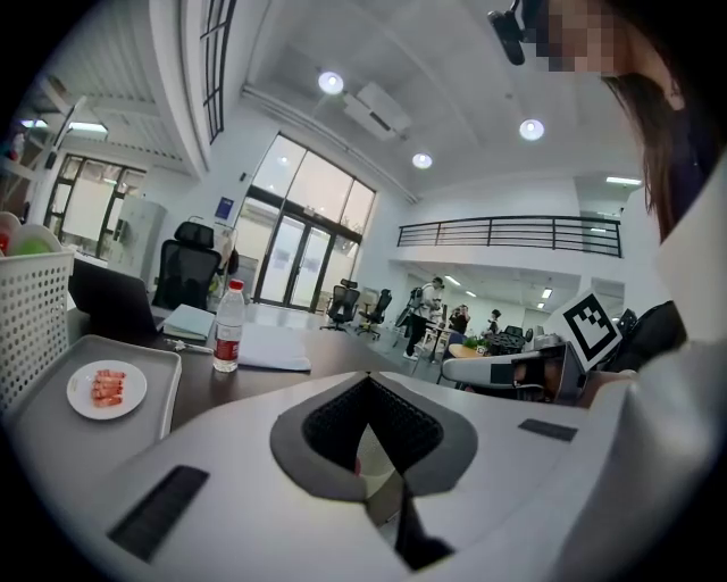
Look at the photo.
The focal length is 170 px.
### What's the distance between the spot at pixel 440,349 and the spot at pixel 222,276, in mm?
5316 mm

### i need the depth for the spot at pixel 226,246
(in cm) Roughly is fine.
255 cm

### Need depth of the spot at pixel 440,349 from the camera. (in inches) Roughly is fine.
171 in

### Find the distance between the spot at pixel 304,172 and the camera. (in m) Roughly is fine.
3.93 m

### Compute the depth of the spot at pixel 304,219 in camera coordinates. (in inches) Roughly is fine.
164 in

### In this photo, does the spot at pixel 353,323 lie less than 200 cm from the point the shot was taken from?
No

